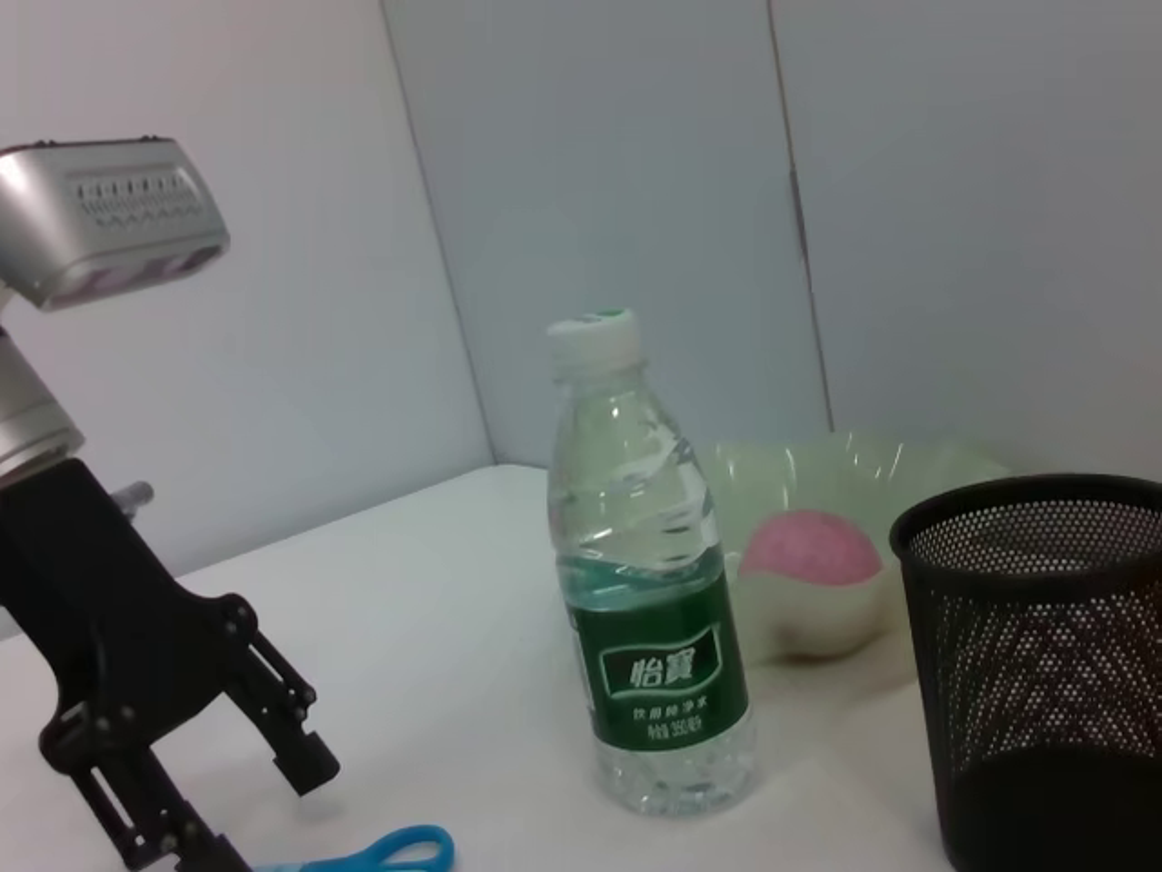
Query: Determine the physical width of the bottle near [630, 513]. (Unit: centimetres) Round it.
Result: Maybe 6 cm.
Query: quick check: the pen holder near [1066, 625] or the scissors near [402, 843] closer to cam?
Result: Going with the pen holder.
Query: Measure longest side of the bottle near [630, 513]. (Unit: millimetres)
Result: Roughly 178 mm.
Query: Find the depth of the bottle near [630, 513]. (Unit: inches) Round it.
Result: Around 14 in.
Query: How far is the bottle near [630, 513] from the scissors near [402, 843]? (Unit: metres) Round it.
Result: They're about 0.15 m apart.
